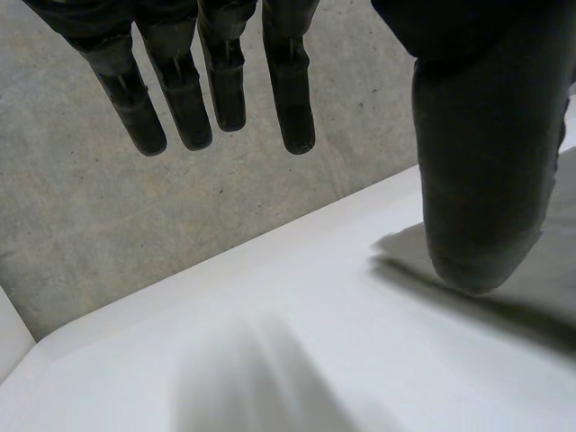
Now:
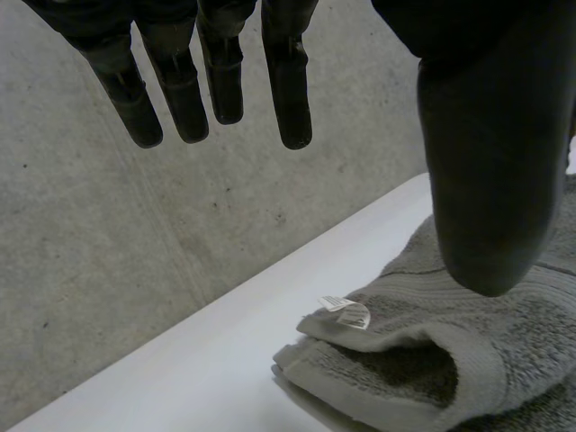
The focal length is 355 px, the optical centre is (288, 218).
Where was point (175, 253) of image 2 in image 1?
[323, 146]
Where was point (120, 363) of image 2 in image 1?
[273, 232]
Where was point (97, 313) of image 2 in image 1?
[258, 188]
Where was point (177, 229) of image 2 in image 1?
[326, 124]
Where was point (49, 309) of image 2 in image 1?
[224, 179]
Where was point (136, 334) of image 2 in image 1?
[285, 211]
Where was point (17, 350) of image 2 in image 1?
[202, 207]
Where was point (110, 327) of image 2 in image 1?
[266, 201]
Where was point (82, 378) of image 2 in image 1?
[244, 239]
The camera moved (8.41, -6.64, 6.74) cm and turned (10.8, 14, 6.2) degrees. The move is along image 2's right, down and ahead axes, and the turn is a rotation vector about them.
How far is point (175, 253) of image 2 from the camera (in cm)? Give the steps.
Match in image 1: (323, 146)
Lens distortion: small
Corrected for the turn = (323, 146) rotated by (-10.8, -14, -6.2) degrees = (232, 215)
Shift in x = 232 − 175 = 57 px
Pixels from centre = 232 − 288 = -56 px
Depth = (focal length × move right − pixels from centre × move ahead) / shift = (355 × 8.41 − (-56) × 6.74) / 57 = (2985.55 − (-377.44)) / 57 = 3362.99 / 57 = 59.0 cm
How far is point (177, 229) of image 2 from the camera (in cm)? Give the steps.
Match in image 1: (326, 124)
Lens distortion: small
Corrected for the turn = (326, 124) rotated by (-10.8, -14, -6.2) degrees = (232, 194)
Shift in x = 232 − 177 = 55 px
Pixels from centre = 232 − 288 = -56 px
Depth = (focal length × move right − pixels from centre × move ahead) / shift = (355 × 8.41 − (-56) × 6.74) / 55 = (2985.55 − (-377.44)) / 55 = 3362.99 / 55 = 61.1 cm
